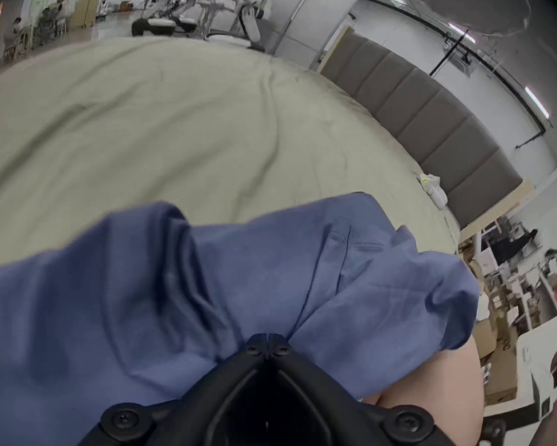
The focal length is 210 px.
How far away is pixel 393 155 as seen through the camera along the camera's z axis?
0.56 metres

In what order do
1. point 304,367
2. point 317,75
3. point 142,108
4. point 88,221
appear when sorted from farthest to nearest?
1. point 317,75
2. point 142,108
3. point 88,221
4. point 304,367

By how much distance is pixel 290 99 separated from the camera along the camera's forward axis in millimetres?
407

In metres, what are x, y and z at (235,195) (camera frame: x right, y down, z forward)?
(-0.036, -0.024, 0.173)

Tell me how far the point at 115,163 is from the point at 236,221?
0.381ft

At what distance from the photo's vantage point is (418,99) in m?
0.66

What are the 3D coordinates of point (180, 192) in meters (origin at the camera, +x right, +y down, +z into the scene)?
(-0.075, -0.025, 0.148)

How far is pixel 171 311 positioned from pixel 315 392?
0.09 metres

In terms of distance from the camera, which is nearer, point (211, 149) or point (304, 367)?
point (304, 367)

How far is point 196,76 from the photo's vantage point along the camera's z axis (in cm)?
30.1

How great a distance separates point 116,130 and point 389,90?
1037mm

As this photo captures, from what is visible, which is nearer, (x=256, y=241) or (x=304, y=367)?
(x=304, y=367)

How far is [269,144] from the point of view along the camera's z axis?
244 mm

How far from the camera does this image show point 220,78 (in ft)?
1.09

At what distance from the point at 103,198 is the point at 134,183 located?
2.7 centimetres

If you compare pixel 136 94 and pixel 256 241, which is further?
pixel 136 94

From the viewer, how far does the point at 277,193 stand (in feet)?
0.65

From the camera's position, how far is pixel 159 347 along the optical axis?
88 mm

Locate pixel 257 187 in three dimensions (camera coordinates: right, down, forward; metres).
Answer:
(-0.019, -0.032, 0.189)

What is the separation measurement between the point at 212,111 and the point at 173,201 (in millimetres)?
162

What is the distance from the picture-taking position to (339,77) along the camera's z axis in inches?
36.99

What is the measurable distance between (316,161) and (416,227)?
23.6cm

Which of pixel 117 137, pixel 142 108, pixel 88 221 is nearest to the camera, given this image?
pixel 88 221
